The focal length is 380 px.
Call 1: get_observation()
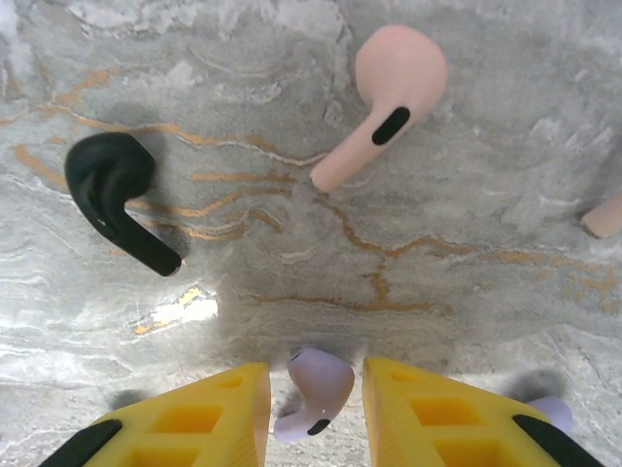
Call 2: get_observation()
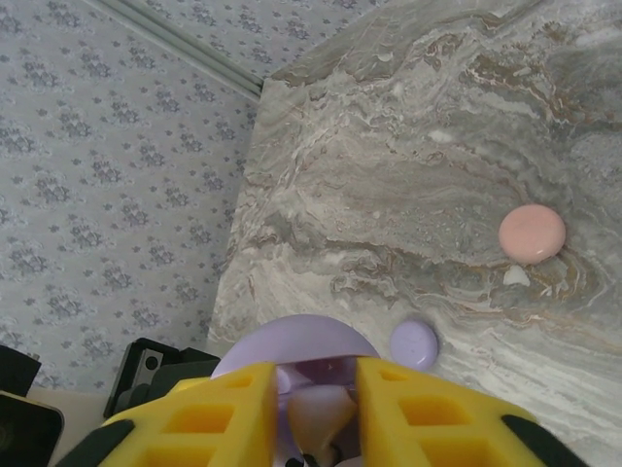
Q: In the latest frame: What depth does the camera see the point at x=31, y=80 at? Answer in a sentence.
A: I'd estimate 58.4 cm.
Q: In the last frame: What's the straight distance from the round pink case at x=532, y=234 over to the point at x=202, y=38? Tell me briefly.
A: Looks like 69.9 cm.
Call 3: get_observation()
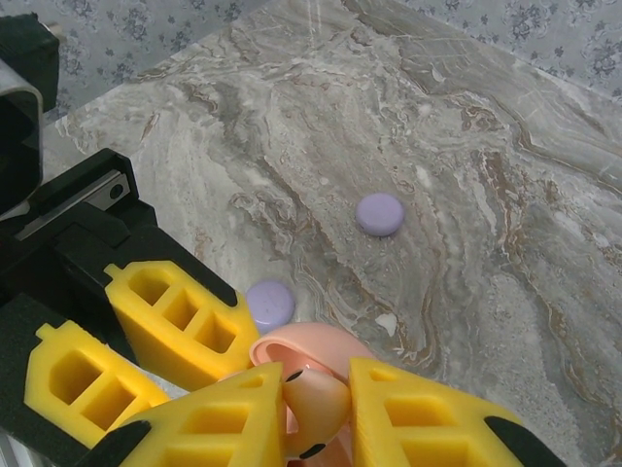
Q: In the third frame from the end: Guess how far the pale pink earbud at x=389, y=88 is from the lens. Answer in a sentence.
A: Its depth is about 6.3 cm.
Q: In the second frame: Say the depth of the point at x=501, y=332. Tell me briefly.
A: 32.0 cm, roughly.
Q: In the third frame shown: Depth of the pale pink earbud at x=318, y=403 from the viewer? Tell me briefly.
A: Somewhere near 8.6 cm.
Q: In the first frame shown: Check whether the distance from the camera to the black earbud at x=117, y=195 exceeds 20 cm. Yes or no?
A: No.
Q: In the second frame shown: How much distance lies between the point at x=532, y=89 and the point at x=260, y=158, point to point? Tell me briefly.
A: Approximately 47.6 cm.
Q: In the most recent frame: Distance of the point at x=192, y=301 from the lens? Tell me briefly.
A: Close to 12.2 cm.
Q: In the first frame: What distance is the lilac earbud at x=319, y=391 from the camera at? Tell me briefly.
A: Roughly 9.0 cm.
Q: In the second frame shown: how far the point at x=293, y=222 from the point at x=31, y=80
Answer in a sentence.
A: My estimate is 46.4 cm.
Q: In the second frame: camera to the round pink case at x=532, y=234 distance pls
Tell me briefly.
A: Approximately 30.5 cm.
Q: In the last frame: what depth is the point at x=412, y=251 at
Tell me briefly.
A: Somewhere near 39.0 cm.
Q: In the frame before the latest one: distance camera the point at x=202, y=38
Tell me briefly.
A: 73.8 cm.
